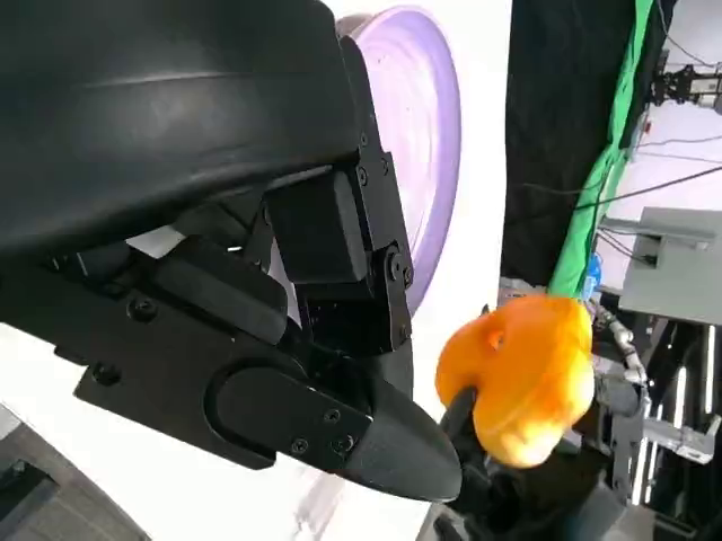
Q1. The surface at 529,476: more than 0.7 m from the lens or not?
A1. Nope

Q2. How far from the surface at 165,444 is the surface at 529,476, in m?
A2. It comes to 0.210 m.

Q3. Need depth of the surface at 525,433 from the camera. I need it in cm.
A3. The depth is 17.7 cm.

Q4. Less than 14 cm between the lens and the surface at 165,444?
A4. Nope

